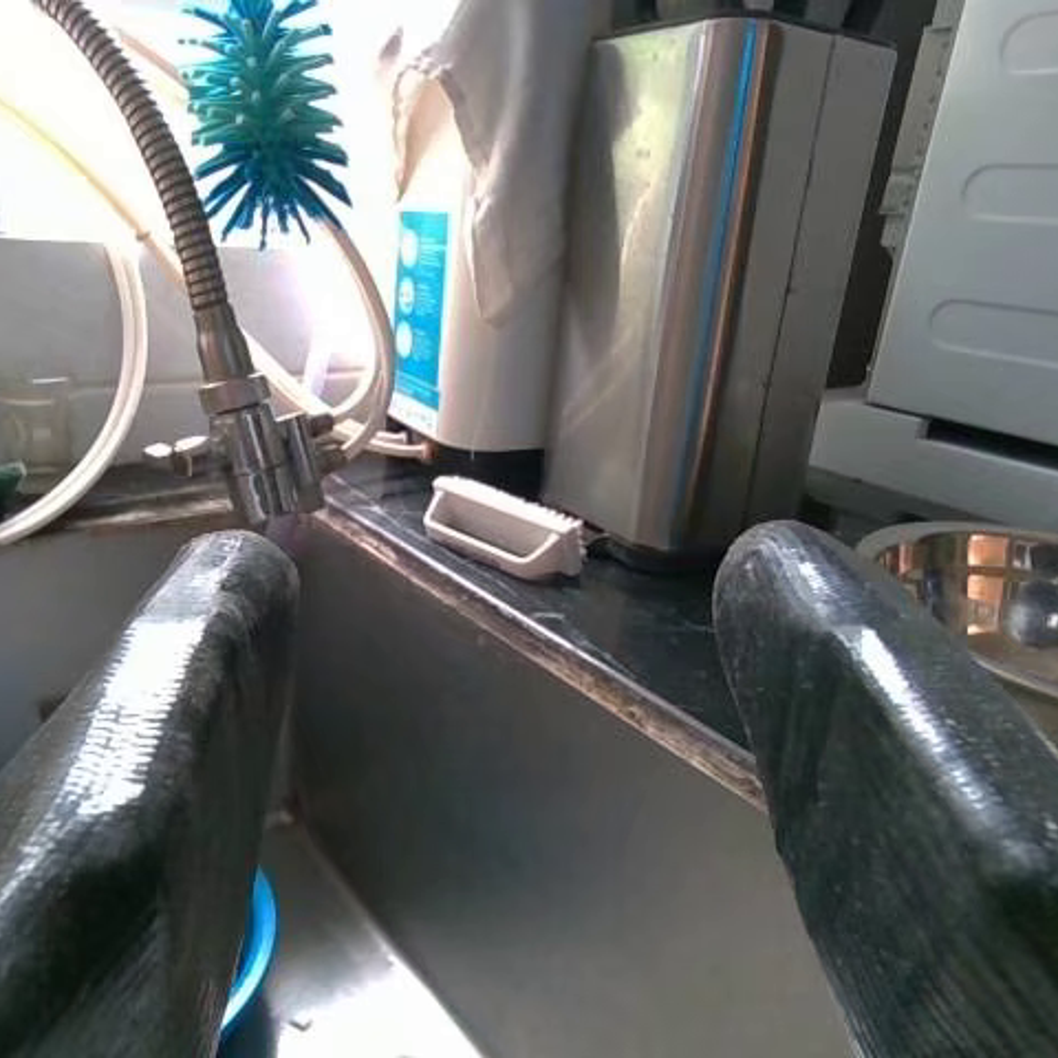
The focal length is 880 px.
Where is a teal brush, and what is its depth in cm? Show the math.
Position in the image: (254, 93)
Edge pixels: (197, 128), (324, 112)
Span in pixels = sqrt((324 - 197)**2 + (128 - 112)**2) = 128 px
Actual span ~ 4.5 cm
Distance = focal length * actual span / span in pixels = 880 * 4.5 / 128 = 30.9 cm
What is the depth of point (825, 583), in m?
0.082
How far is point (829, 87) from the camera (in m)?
0.347
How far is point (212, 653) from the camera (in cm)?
7.1
